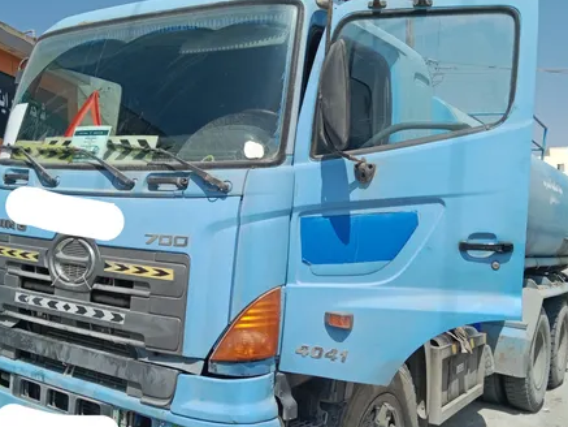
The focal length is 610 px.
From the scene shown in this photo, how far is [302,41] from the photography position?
119 inches

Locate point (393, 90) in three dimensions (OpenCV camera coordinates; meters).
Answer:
(0.62, -0.69, 3.45)

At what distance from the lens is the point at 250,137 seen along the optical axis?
2958 millimetres

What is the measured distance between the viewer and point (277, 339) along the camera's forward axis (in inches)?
110

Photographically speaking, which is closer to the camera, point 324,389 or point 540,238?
point 324,389

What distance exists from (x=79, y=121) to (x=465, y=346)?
9.10 feet

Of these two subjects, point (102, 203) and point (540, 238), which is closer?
point (102, 203)

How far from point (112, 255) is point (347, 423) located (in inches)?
57.0

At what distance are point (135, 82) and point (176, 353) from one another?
154 centimetres

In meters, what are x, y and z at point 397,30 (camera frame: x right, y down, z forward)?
(0.62, -1.00, 3.32)

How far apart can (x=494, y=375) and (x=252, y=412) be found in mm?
4080

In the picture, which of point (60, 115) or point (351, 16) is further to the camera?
point (60, 115)

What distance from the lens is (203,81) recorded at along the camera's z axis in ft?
10.5

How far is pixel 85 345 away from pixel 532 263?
4634 millimetres

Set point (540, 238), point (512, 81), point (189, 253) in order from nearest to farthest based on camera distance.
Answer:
point (189, 253), point (512, 81), point (540, 238)

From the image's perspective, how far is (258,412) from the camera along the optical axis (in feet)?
8.65

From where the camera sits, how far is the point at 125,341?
2.85 metres

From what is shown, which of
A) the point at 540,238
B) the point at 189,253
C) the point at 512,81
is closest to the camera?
the point at 189,253

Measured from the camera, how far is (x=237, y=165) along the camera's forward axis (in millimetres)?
2837

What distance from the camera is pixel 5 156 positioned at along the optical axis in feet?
12.1

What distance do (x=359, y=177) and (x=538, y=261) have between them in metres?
4.15

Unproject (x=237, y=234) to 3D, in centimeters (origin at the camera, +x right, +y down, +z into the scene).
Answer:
(-21, 9, 271)

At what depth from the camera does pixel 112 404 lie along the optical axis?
113 inches
